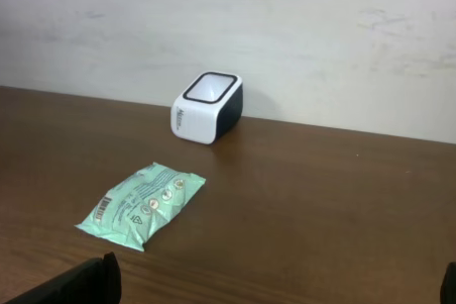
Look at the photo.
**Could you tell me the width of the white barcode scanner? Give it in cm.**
10.3 cm

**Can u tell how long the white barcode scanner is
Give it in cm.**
14.5 cm

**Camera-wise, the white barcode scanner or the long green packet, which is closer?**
the long green packet

